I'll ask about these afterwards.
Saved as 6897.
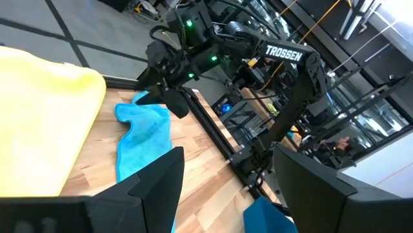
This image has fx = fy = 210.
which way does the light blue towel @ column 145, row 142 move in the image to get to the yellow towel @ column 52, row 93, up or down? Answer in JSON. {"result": "up"}
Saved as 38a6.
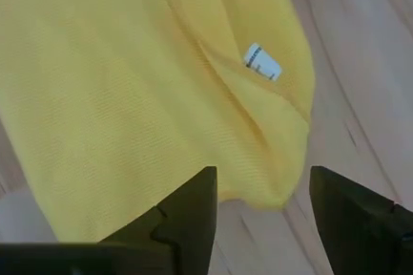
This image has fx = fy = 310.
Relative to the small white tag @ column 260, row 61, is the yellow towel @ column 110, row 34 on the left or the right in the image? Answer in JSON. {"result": "left"}
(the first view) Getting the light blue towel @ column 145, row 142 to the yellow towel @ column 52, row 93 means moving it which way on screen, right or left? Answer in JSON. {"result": "left"}
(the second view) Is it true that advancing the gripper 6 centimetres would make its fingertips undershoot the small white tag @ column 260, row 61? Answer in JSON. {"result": true}
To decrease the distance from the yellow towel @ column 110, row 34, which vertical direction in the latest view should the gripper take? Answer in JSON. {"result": "up"}
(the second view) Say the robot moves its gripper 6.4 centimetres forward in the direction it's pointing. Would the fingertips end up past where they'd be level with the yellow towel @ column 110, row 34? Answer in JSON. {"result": false}
